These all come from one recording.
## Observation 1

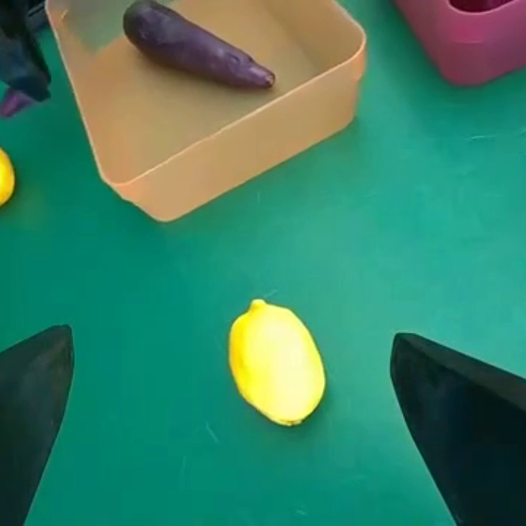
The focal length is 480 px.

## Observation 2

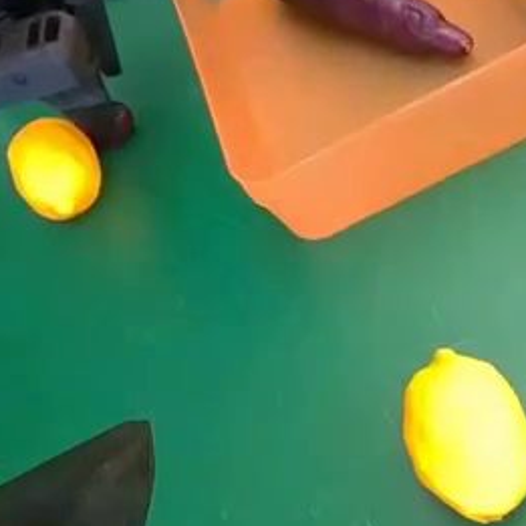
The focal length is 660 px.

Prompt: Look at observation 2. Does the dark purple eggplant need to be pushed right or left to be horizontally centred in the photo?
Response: left

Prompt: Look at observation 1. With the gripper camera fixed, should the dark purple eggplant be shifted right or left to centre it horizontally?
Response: right

